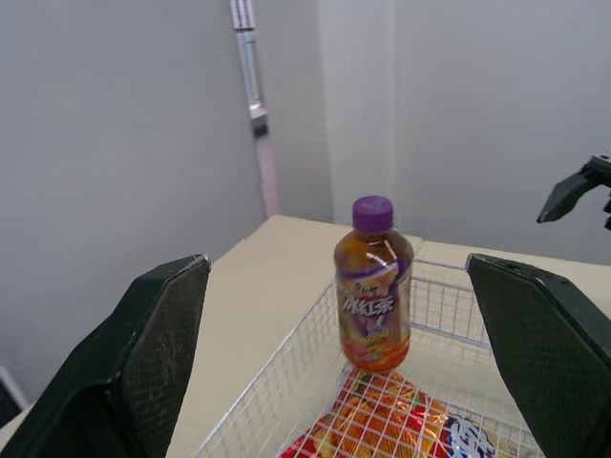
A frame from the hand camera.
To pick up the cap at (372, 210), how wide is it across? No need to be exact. Just about 3 cm.
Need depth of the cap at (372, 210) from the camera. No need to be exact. The depth is 26 cm.
